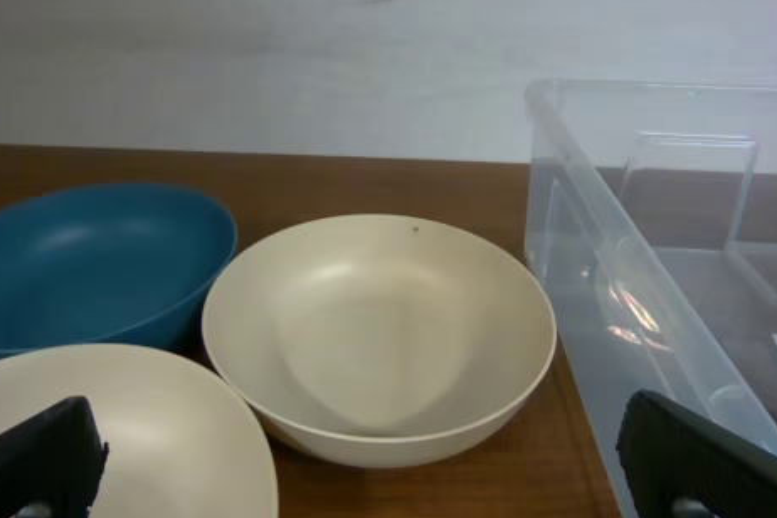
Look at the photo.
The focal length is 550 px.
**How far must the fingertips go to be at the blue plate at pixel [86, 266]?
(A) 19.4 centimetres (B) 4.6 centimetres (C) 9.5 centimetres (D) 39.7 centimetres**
D

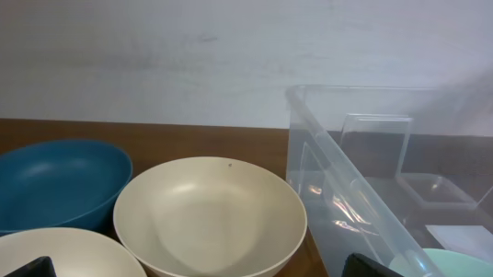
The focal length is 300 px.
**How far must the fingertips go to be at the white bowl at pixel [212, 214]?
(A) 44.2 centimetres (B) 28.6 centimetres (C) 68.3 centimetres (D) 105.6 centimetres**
B

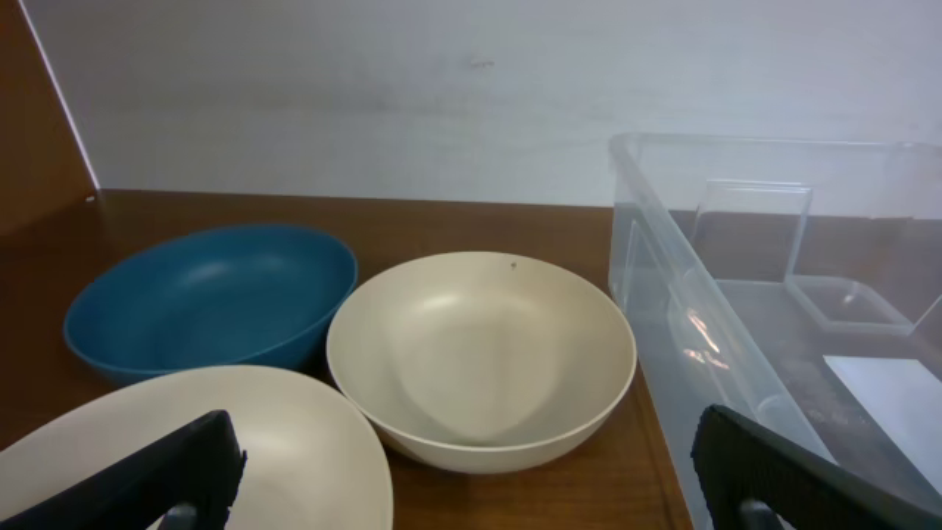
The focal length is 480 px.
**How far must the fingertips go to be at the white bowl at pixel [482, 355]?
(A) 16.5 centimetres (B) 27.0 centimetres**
B

